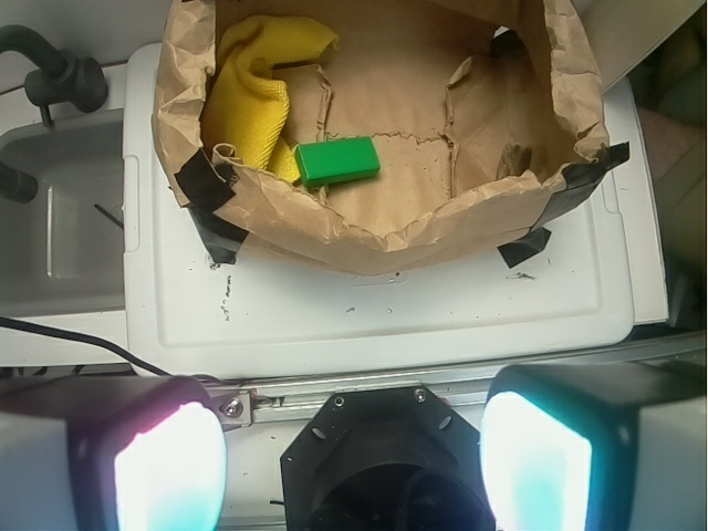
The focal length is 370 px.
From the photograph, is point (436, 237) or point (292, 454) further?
point (292, 454)

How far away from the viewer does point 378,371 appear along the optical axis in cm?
28.7

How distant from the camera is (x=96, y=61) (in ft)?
1.016

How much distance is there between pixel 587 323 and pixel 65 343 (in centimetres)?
43.7

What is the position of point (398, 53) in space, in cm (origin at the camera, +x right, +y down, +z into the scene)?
(5.2, -18.3, 29.9)

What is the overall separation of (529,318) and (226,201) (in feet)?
0.812

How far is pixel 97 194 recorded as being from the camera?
37.1cm

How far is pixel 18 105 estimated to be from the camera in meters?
0.327

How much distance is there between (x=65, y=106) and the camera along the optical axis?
323 mm

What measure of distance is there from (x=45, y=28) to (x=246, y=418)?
36.7 cm

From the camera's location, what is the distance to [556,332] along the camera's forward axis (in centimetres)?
28.6

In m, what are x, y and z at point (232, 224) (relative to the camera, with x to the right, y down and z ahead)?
(-0.054, -0.024, 0.189)

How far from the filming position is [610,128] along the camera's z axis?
0.303 metres

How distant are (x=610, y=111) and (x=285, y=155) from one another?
0.289 m

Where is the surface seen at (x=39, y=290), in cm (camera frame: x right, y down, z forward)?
(-30.6, 2.0, 35.5)

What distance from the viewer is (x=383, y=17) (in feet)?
0.910

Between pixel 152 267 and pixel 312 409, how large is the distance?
173mm

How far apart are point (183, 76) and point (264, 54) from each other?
100 millimetres

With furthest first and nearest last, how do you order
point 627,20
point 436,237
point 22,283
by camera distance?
point 22,283, point 627,20, point 436,237

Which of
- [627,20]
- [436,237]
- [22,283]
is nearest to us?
[436,237]

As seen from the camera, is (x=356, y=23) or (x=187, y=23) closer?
(x=187, y=23)

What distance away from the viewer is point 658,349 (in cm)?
30.2

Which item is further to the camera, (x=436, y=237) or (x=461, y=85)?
(x=461, y=85)
